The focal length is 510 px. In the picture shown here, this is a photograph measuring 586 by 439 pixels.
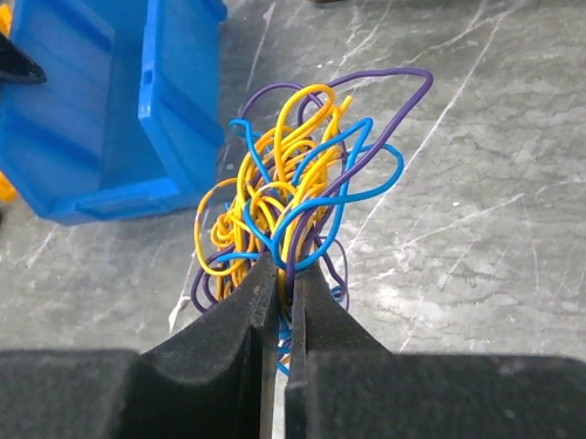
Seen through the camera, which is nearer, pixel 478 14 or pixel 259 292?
pixel 259 292

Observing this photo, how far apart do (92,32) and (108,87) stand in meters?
0.055

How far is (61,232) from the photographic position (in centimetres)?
52.7

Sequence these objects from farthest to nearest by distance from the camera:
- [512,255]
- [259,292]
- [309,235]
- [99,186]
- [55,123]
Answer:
[99,186] → [55,123] → [512,255] → [309,235] → [259,292]

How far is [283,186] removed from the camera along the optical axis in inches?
5.68

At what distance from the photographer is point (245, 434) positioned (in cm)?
6.4

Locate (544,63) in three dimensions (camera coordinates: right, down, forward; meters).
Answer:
(0.190, -0.118, 0.373)

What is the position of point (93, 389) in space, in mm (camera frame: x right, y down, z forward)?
(-13, 11, 33)

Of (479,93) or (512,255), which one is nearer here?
(512,255)

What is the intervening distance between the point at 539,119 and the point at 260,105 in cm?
23.7

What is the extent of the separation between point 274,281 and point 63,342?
1.422 feet

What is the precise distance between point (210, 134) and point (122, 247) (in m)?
0.150

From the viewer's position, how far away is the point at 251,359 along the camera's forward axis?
74 millimetres

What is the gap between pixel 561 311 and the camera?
324mm

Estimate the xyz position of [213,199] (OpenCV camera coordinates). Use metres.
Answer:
(-0.070, -0.018, 0.456)

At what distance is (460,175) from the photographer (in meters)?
0.376

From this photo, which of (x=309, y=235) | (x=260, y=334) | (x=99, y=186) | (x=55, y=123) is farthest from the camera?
(x=99, y=186)

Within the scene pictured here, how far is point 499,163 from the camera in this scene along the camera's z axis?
1.202ft

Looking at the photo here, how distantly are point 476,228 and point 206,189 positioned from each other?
0.206 m

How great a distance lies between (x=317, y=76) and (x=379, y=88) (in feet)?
0.201

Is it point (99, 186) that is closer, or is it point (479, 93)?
point (479, 93)

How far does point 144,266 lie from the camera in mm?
471

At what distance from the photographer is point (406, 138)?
0.401 meters
